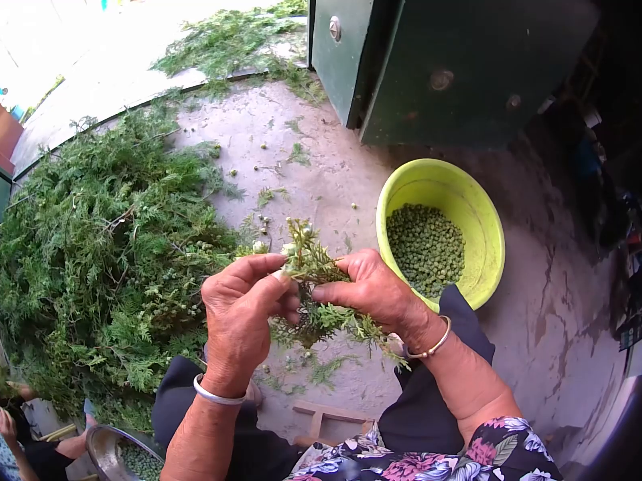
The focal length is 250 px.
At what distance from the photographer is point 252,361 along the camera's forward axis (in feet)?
0.665

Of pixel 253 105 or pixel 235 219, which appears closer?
pixel 235 219

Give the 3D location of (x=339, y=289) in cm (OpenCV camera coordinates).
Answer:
(1.9, 5.0, 24.7)

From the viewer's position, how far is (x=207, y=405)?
0.178m

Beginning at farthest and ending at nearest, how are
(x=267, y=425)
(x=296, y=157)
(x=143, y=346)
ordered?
1. (x=296, y=157)
2. (x=267, y=425)
3. (x=143, y=346)

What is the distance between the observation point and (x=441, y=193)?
794 millimetres

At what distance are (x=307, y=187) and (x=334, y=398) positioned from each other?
679 millimetres

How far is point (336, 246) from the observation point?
774mm

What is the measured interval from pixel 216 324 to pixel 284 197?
0.630 metres

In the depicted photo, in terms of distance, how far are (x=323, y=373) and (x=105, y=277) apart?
26.73 inches

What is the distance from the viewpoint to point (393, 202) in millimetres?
800

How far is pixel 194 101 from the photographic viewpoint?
0.835 m

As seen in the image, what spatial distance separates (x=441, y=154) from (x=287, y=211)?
2.299ft

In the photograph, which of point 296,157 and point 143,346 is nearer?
point 143,346

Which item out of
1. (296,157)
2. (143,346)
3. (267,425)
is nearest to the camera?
(143,346)

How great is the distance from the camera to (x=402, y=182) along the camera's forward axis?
27.21 inches

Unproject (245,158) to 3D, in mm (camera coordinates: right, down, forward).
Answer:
(-260, -286, 796)

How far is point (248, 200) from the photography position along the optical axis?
0.767 metres

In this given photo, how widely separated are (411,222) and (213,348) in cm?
75.4

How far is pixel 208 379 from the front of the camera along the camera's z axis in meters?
0.185

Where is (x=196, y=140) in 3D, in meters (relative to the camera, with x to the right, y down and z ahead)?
(-0.463, -0.376, 0.788)

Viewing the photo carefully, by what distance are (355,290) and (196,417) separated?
0.689 ft

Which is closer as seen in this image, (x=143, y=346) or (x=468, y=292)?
(x=143, y=346)
